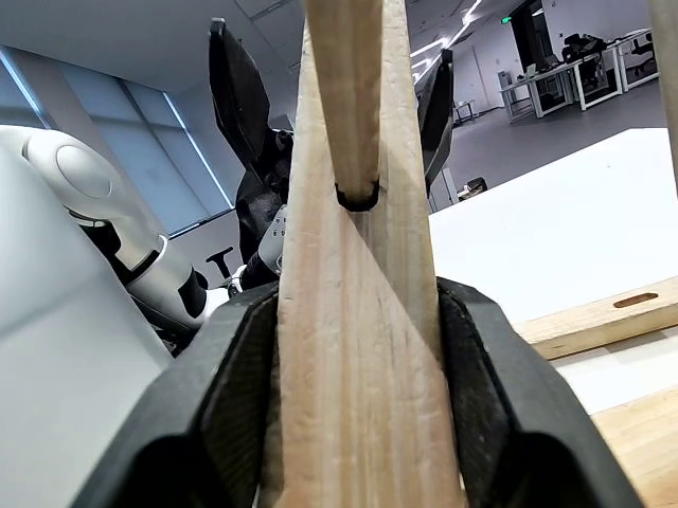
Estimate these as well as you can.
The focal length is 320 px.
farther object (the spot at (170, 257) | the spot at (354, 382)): The spot at (170, 257).
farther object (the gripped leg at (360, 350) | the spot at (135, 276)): The spot at (135, 276).
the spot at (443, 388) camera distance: 7.3 cm.
